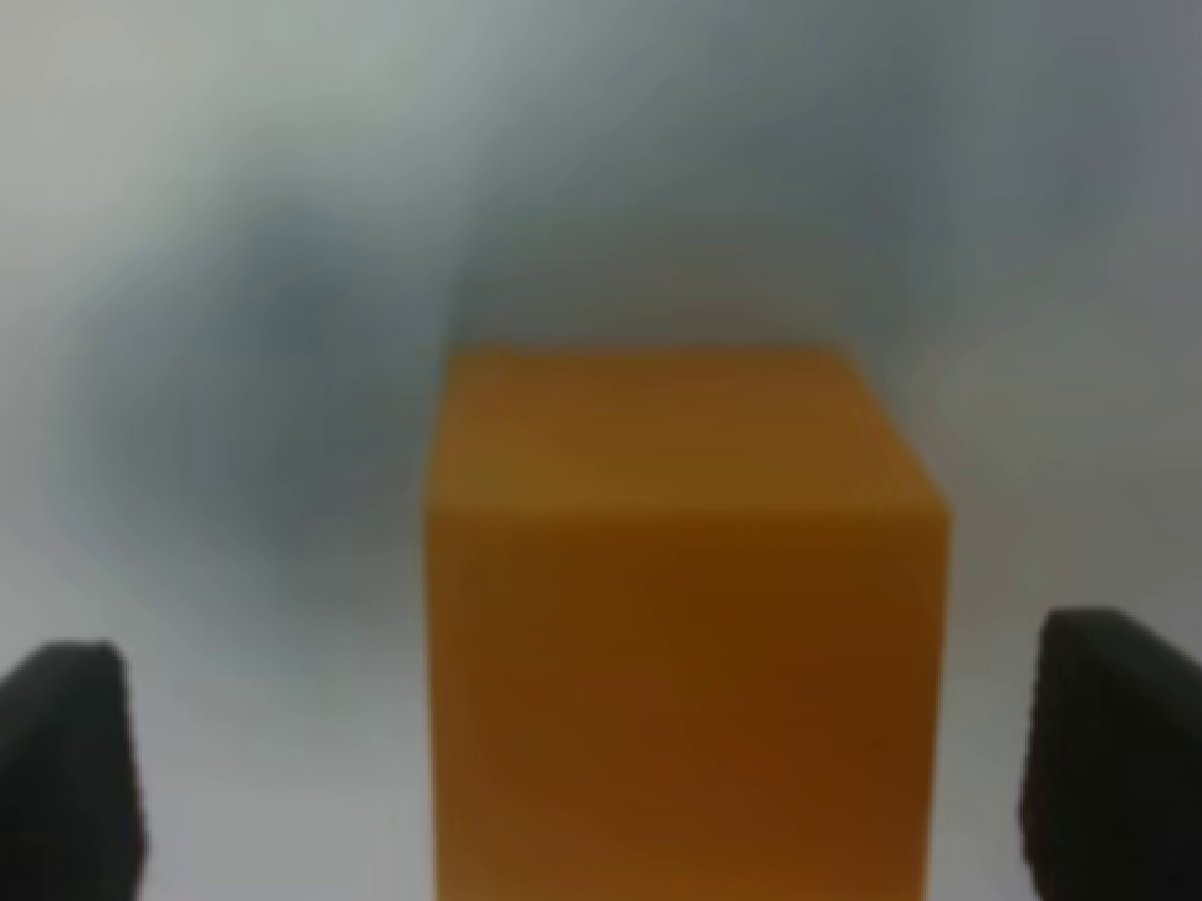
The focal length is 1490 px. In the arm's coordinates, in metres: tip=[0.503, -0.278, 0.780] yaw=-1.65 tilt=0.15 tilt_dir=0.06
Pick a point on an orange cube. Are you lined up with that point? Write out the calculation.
Orange cube: at (693, 546)
Where the gripper would land: (565, 710)
Error right in the picture ≈ 0.009 m
Error up in the picture ≈ 0.018 m
Picture right, in the arm's axes = (cos(yaw), sin(yaw)) = (cos(-1.65), sin(-1.65)) = (-0.079, -0.997)
Picture up, in the arm's axes = (-sin(yaw), cos(yaw)) = (0.997, -0.079)
Move = error right × picture right + error up × picture up = 0.009 × (-0.079, -0.997) + 0.018 × (0.997, -0.079) = (0.017, -0.010) m
Goal = tip + move = (0.503, -0.278) + (0.017, -0.010) = (0.520, -0.288) m
Length of the move = √(0.017² + (-0.010)²) = 0.01972 m
Lined up (within 0.02 m)? 0.01972 < 0.02, so yes
